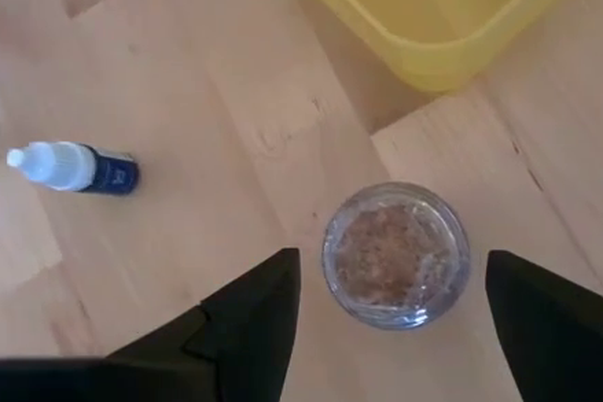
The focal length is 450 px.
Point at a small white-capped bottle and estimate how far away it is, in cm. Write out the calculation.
Location: (66, 166)
Edge pixels: (7, 161), (138, 172)
Span in pixels = sqrt((138 - 7)^2 + (172 - 161)^2) = 131 px
Actual span ≈ 4.6 cm
Depth = focal length * actual span / span in pixels = 450 * 4.6 / 131 = 15.8 cm
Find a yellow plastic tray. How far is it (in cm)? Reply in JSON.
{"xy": [436, 4], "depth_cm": 17.1}
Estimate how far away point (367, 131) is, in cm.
17.3
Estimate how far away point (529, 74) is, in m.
0.16
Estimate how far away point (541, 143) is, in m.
0.16
